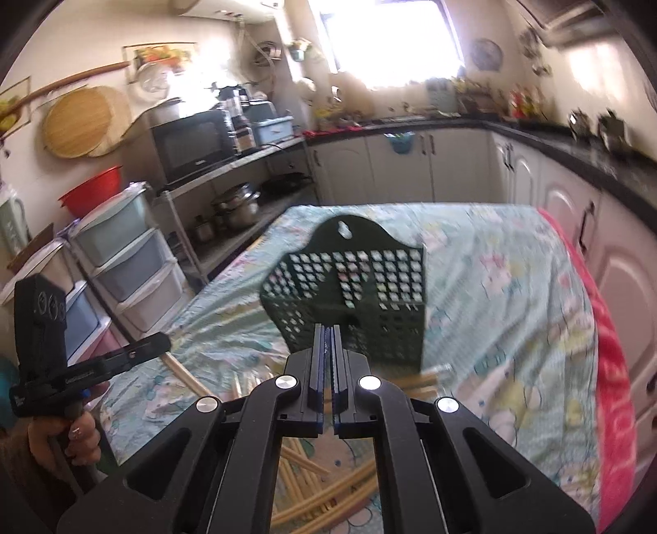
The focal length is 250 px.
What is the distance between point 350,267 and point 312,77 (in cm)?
224.6

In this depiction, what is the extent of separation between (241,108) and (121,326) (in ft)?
4.01

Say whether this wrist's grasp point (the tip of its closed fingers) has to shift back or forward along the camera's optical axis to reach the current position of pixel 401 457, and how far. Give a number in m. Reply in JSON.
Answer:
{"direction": "back", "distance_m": 0.083}

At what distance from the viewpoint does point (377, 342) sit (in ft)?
0.84

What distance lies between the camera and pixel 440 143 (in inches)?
51.80

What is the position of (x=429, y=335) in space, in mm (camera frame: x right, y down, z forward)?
(132, 83, 296)

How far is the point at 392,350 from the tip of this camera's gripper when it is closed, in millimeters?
154

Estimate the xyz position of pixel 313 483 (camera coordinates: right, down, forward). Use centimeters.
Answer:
(-1.3, 20.3, 17.6)

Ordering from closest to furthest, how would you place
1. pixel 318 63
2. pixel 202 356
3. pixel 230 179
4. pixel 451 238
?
pixel 202 356 → pixel 451 238 → pixel 230 179 → pixel 318 63

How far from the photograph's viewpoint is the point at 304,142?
162.0cm

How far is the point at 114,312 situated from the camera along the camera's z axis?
26.57 inches

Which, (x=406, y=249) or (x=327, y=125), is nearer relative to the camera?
(x=406, y=249)

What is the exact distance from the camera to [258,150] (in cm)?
123.6

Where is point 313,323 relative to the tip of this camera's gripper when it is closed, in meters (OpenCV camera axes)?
(-0.015, 0.021, 0.141)

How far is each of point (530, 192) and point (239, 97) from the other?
147.3cm

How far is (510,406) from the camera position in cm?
18.0

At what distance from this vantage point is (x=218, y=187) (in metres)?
1.44

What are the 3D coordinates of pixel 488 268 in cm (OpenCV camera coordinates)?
(27.0, -0.3, 35.7)

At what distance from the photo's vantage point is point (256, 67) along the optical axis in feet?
4.86

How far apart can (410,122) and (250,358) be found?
1.64m

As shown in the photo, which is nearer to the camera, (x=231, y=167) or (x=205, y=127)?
(x=205, y=127)

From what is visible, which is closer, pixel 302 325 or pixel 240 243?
pixel 302 325

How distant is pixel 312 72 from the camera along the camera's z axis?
5.657ft

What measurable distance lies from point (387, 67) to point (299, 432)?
2.37 meters

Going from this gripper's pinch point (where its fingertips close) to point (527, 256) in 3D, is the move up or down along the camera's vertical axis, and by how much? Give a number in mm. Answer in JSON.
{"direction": "up", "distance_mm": 61}

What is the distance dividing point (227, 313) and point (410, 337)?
0.33m

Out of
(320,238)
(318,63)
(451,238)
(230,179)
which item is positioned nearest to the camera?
(320,238)
